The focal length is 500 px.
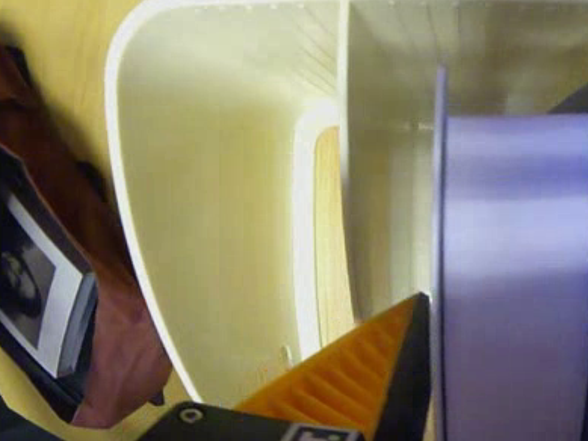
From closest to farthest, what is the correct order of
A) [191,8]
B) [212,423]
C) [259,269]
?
[212,423]
[191,8]
[259,269]

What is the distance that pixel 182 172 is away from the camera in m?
0.211

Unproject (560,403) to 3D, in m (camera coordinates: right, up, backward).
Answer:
(0.064, -0.061, -0.111)

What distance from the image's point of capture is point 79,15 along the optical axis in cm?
39.2

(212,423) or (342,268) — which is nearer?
(212,423)

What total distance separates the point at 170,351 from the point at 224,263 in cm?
6.4

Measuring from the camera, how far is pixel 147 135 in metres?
0.183

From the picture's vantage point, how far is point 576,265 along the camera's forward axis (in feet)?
0.355

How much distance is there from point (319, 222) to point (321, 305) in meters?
0.066

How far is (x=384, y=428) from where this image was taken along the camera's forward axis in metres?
0.098

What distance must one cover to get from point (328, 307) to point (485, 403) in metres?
0.222

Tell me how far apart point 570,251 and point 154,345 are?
1.113 ft

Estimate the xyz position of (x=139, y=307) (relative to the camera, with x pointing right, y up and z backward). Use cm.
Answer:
(-12.2, -7.8, -35.4)

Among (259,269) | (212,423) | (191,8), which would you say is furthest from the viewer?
(259,269)

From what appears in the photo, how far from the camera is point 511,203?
0.113 metres

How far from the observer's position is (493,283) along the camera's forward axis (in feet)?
0.380

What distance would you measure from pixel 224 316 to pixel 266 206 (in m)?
0.082

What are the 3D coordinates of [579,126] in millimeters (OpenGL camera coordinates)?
(71, 25, -103)

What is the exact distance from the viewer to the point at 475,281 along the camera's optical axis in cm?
11.8

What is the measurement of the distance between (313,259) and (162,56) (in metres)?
0.199

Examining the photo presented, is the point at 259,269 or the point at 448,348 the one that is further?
the point at 259,269

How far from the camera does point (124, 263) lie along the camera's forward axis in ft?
1.188

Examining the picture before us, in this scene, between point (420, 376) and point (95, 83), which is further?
point (95, 83)
